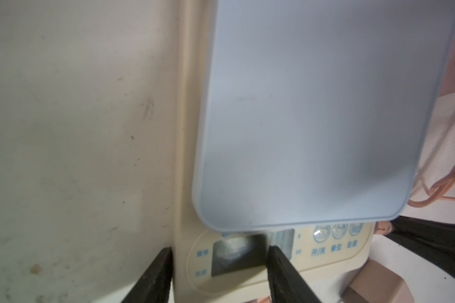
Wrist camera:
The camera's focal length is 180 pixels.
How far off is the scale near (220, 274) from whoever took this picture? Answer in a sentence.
Along the camera's viewing axis, the scale is 8.9 centimetres out.
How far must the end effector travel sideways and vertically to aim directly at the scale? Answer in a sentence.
The alignment correction needed for the scale in the gripper frame is 0.1 centimetres to the left and 0.2 centimetres down.
